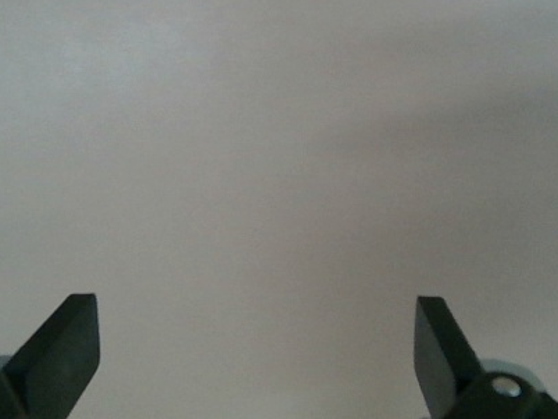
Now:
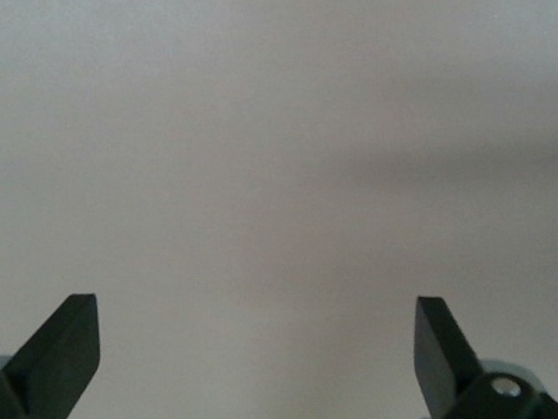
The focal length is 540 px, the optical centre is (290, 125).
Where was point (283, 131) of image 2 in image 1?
[281, 191]
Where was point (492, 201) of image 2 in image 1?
[514, 225]
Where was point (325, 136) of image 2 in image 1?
[325, 189]
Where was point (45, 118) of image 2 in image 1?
[34, 221]
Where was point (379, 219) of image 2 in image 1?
[398, 264]
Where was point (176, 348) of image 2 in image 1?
out of view
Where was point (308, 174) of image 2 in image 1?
[315, 230]
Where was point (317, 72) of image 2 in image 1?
[304, 125]
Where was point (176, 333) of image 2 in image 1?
[210, 416]
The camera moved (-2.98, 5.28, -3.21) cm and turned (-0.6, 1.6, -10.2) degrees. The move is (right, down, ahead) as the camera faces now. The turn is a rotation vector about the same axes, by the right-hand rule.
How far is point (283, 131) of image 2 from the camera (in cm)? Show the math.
In image 1: (281, 191)
Lens distortion: small
With the camera's turn undone = (281, 191) rotated by (0.6, -1.6, 10.2) degrees = (255, 181)
Disparity in y = 181 - 131 = 50 px
Pixels from centre = 181 - 125 = 56 px
Depth = (focal length * move down - pixels from centre * move ahead) / disparity = (540 * 5.28 - 56 * (-3.21)) / 50 = (2851.2 - (-179.76)) / 50 = 3030.96 / 50 = 60.6 cm
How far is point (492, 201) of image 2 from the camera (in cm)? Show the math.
In image 1: (514, 225)
Lens distortion: small
With the camera's turn undone = (514, 225) rotated by (0.6, -1.6, 10.2) degrees = (476, 254)
Disparity in y = 254 - 201 = 53 px
Pixels from centre = 254 - 125 = 129 px
Depth = (focal length * move down - pixels from centre * move ahead) / disparity = (540 * 5.28 - 129 * (-3.21)) / 53 = (2851.2 - (-414.09)) / 53 = 3265.29 / 53 = 61.6 cm
